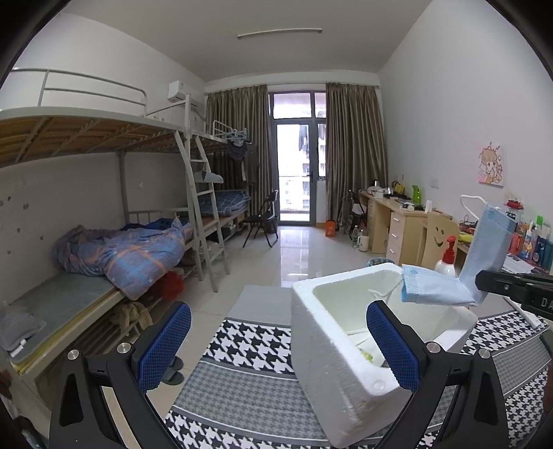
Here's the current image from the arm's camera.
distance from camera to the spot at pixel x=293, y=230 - 377 cm
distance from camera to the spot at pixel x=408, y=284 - 16 cm
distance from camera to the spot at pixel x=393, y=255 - 189 cm
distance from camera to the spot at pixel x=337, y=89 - 304 cm
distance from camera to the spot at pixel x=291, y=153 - 374 cm
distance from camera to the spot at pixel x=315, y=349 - 20 cm
